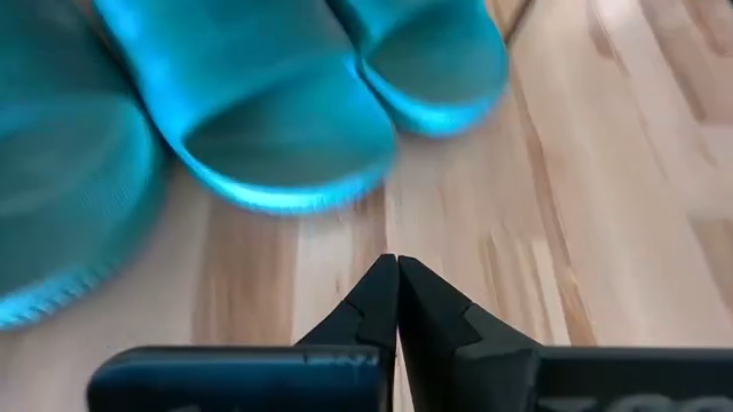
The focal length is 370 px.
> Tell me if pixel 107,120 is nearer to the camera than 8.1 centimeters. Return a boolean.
False
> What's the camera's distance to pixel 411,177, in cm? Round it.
I'd estimate 21 centimeters.
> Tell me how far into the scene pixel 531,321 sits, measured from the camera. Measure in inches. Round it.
It's 7 inches away.
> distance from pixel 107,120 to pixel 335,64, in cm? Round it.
About 11 centimeters apart.
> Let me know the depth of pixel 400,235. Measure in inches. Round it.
It's about 8 inches away.
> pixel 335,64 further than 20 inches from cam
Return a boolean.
False
